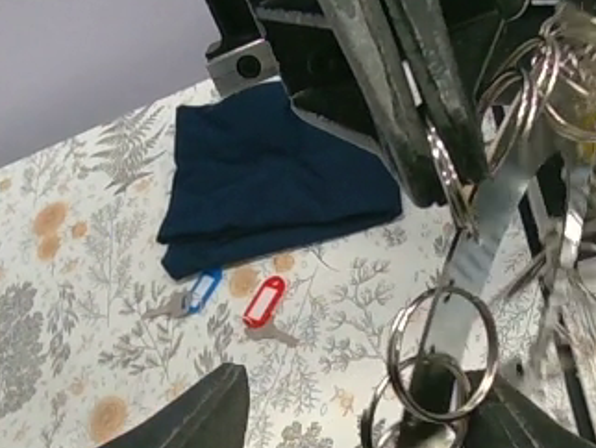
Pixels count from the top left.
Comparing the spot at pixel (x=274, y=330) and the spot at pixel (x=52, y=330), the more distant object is the spot at pixel (x=52, y=330).
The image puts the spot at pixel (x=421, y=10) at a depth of 106 millimeters.
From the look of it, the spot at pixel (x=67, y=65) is 853 millimeters from the camera.
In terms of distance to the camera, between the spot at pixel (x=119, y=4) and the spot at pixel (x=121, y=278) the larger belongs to the spot at pixel (x=119, y=4).
